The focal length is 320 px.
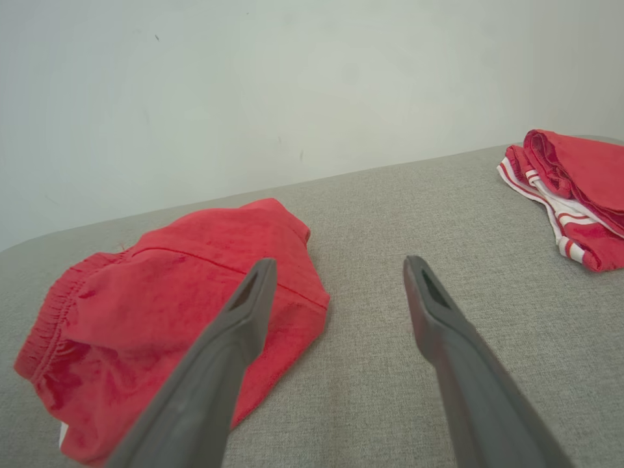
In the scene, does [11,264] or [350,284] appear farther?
[11,264]

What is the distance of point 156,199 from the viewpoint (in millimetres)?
720

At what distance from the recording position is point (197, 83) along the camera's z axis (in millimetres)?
605

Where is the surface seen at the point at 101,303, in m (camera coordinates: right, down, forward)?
(-0.107, 0.036, 0.172)

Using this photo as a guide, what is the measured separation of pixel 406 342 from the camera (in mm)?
186

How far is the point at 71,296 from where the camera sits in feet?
0.598

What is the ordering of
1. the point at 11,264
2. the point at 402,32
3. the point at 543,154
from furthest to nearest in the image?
1. the point at 402,32
2. the point at 11,264
3. the point at 543,154

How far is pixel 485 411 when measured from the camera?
0.056 metres

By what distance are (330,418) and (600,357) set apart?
0.492ft

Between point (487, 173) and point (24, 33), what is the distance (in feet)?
2.590

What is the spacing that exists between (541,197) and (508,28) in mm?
393

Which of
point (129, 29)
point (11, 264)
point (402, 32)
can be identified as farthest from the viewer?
point (129, 29)

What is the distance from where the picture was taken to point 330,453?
0.150 m

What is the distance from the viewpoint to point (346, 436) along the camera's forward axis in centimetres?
15.4

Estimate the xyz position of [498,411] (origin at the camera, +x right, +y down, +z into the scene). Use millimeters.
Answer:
(36, 34, 55)

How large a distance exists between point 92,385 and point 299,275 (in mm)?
131

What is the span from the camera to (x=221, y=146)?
65.1 centimetres

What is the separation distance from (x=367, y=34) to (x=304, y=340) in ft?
1.726

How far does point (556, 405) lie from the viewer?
13.6 centimetres

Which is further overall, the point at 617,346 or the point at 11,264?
the point at 11,264

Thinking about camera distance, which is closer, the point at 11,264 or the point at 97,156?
the point at 11,264

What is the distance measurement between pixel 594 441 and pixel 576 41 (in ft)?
2.082

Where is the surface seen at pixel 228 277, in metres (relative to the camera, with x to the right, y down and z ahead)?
(-0.048, 0.025, 0.190)
